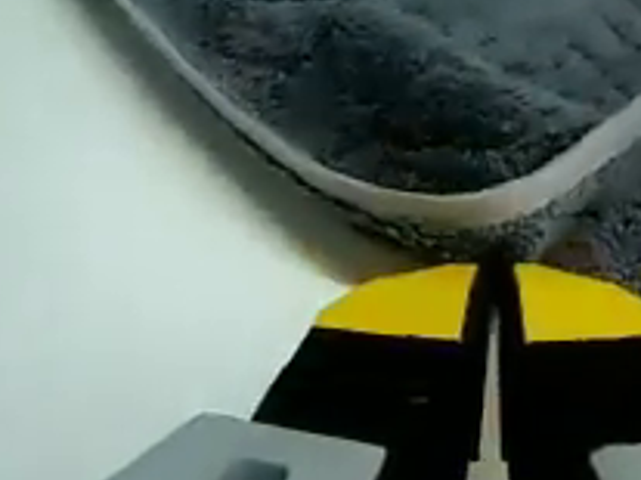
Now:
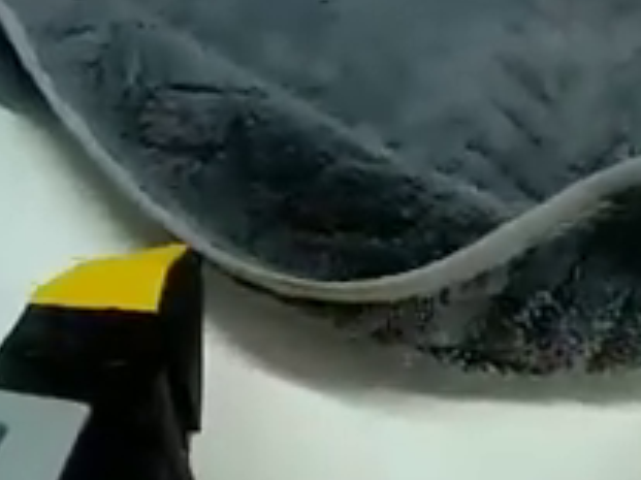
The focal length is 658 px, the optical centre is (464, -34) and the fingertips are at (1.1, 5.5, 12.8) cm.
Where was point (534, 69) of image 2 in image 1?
out of view
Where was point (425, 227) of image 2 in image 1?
[528, 143]
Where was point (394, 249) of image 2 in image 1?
[492, 163]
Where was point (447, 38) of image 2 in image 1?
out of view
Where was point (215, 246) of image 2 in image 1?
[304, 163]
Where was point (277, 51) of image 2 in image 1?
out of view
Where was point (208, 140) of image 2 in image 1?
[293, 51]
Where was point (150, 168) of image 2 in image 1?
[229, 80]
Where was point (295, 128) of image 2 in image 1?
[386, 37]
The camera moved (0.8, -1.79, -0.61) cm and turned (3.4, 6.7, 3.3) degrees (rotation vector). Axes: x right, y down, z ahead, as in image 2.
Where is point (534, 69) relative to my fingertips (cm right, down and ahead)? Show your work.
Same point in image 1: out of view, so can't triangulate
Estimated depth ~ 21.3 cm
Right of the camera = (x - centre x) * depth / focal length = (534 - 464) * 21.3 / 658 = 2.3 cm
Down from the camera = (y - centre y) * depth / focal length = (69 - (-34)) * 21.3 / 658 = 3.3 cm
Offset = (right, down, depth) - fingertips = (2.3, 3.3, 21.3) - (1.1, 5.5, 12.8) = (1.2, -2.2, 8.5) cm
If I closed now, would that point be between the fingertips? no
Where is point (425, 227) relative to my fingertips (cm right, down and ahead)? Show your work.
Same point in image 1: (528, 143)
Lens distortion: too large to triangulate
Estimated depth ~ 14.0 cm
Right of the camera ~ -0.9 cm
Down from the camera ~ 5.9 cm
Offset = (right, down, depth) - fingertips = (-0.9, 5.9, 14.0) - (1.1, 5.5, 12.8) = (-2.0, 0.4, 1.2) cm
If I closed now, would that point be between the fingertips? maybe
